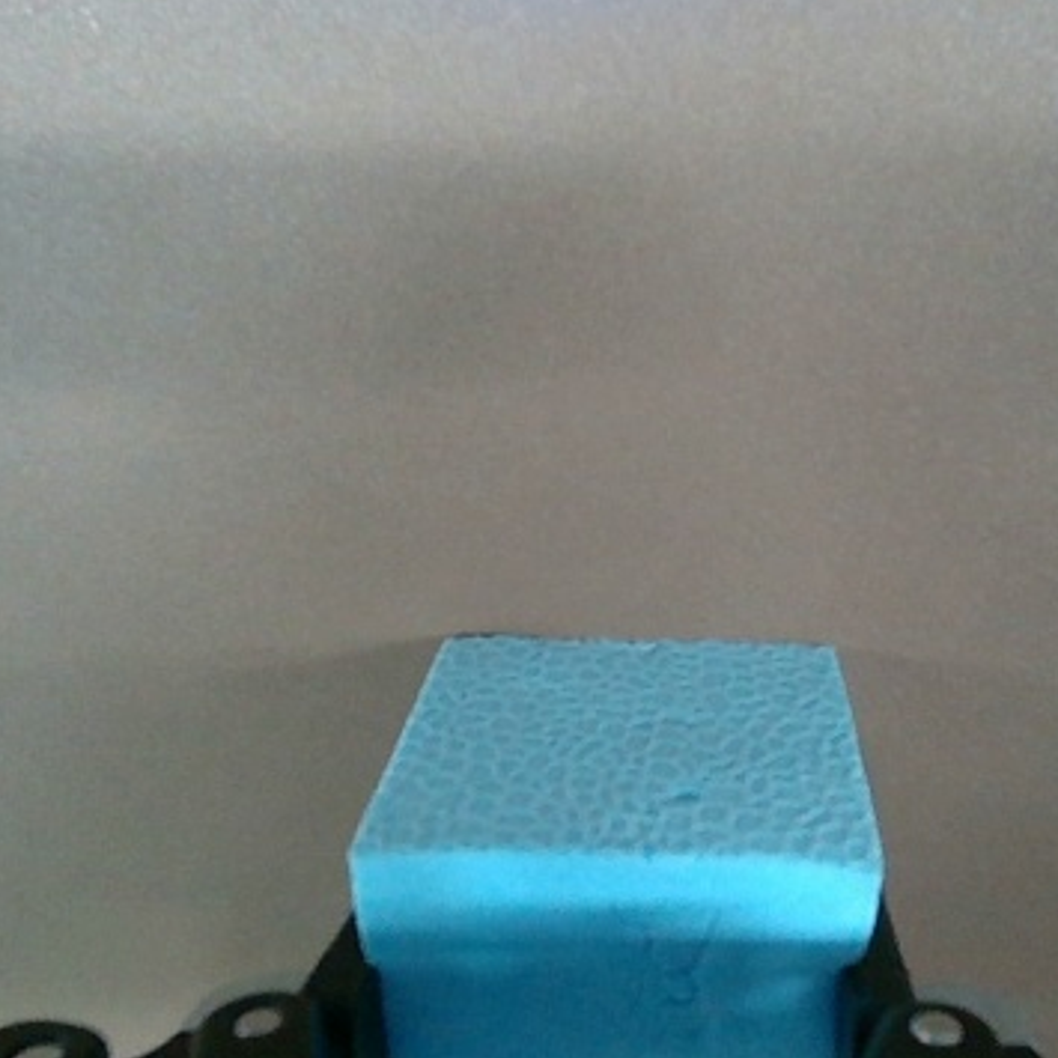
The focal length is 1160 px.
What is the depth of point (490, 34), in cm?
14.5
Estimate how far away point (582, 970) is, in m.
0.127
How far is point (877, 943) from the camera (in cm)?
13.5
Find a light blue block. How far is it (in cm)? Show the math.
Location: (615, 865)
Edges: (362, 931), (868, 931)
Apparent span = 868 - 362 = 506 px
Actual span ≈ 5.6 cm
Distance = focal length · actual span / apparent span = 1160 · 5.6 / 506 = 12.8 cm
